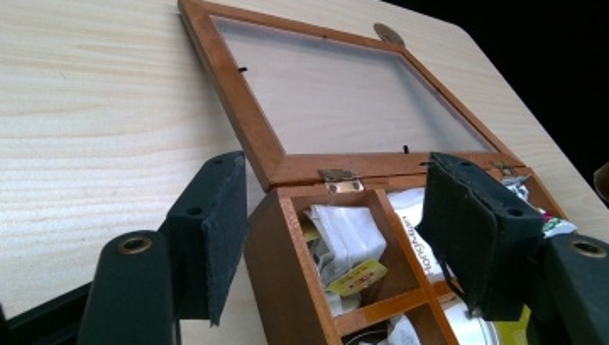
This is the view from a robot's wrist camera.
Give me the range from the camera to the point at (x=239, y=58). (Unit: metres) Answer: 0.289 metres.
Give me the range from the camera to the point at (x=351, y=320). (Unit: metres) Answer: 0.152 metres.
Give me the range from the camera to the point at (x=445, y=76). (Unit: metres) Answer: 0.478 metres.
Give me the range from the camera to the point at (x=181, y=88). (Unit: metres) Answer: 0.247 metres.
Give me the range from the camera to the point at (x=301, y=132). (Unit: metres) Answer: 0.279 metres.
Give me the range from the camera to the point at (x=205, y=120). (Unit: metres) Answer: 0.241 metres.
